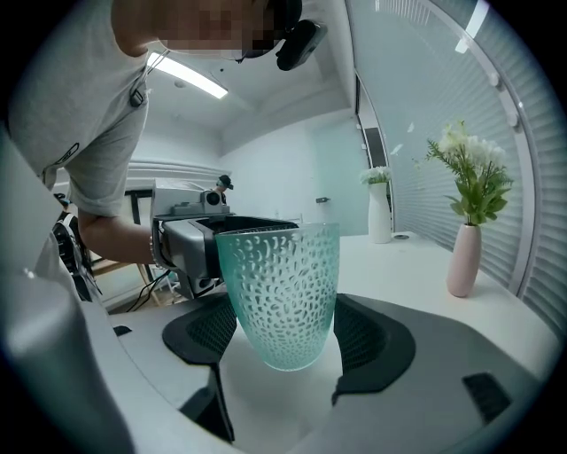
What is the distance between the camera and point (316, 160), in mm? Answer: approx. 2086 mm
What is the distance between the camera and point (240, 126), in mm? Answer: approx. 2625 mm
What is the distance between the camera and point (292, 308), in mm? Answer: approx. 61 mm
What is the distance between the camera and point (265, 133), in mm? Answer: approx. 2391 mm
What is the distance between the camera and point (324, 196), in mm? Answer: approx. 2150 mm
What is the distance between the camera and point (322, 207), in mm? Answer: approx. 2207 mm
